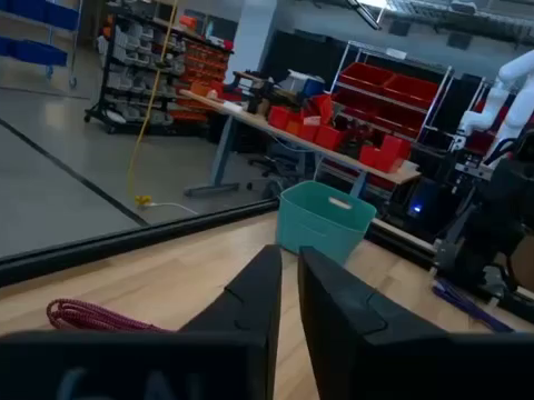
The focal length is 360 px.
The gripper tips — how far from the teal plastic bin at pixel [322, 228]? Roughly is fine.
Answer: Roughly 43 centimetres.
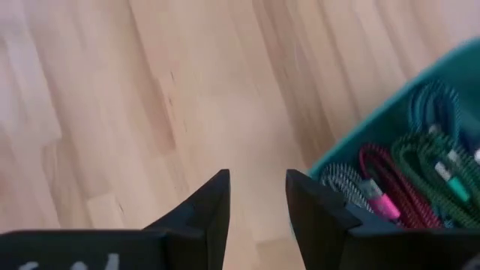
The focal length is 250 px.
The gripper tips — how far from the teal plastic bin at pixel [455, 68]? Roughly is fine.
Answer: Roughly 16 centimetres.
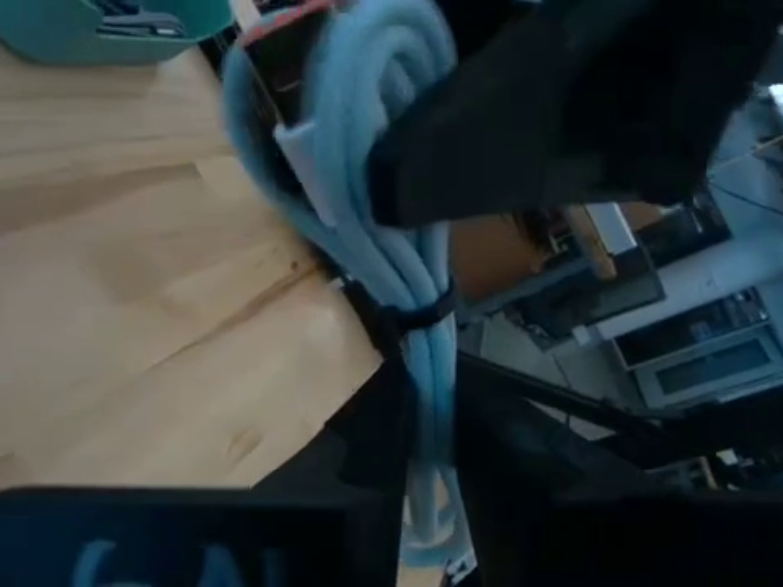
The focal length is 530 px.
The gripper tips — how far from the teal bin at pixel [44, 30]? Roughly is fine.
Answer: Roughly 39 centimetres.
